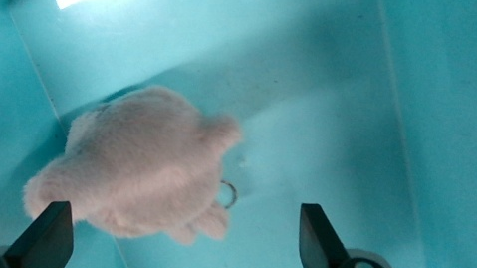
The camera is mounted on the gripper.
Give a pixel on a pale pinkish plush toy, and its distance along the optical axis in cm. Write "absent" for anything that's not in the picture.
(x=141, y=164), 18.2 cm
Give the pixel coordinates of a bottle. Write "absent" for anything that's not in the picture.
absent
